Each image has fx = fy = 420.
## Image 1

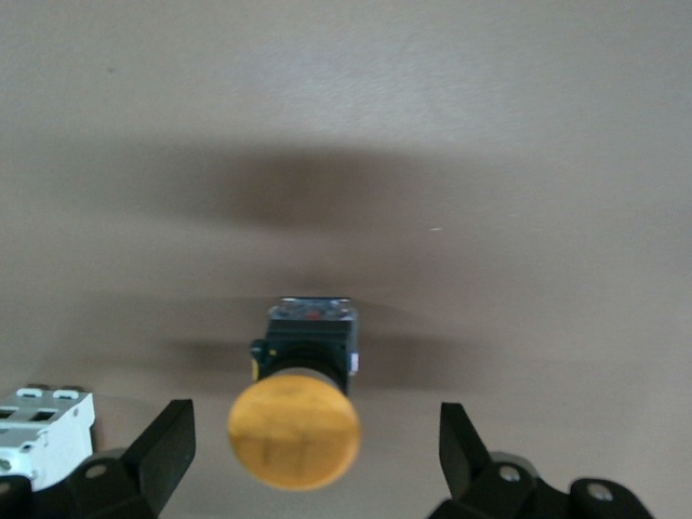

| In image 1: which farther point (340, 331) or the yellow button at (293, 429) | Point (340, 331) |
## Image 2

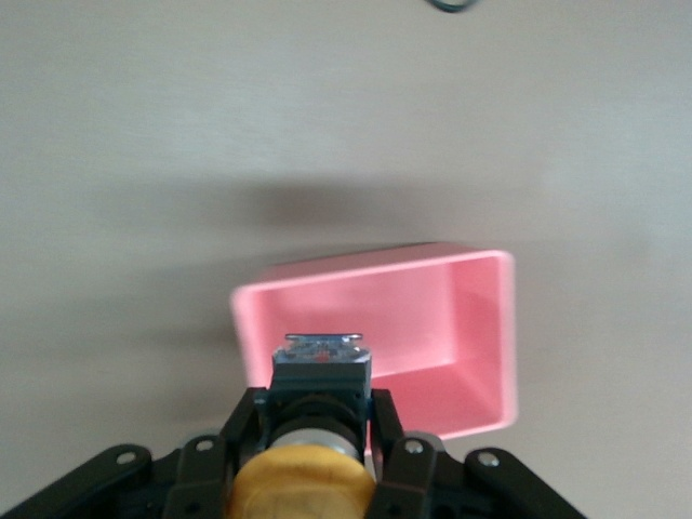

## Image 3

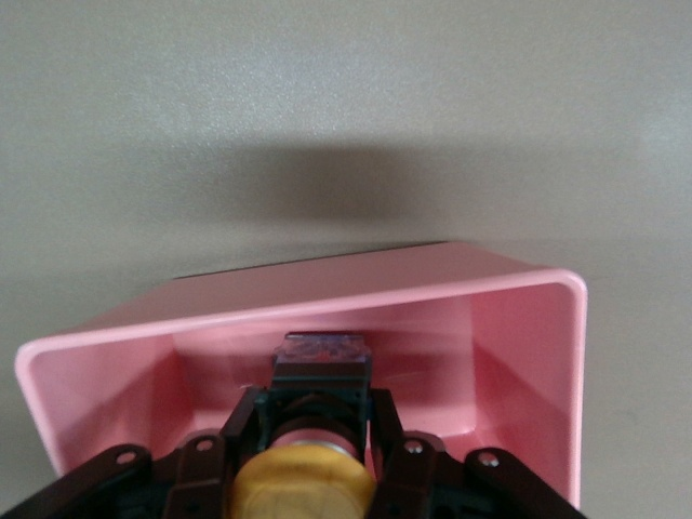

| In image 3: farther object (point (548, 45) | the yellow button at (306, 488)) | Point (548, 45) |
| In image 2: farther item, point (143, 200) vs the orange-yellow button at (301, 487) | Point (143, 200) |
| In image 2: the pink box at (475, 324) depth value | 0.273 meters |
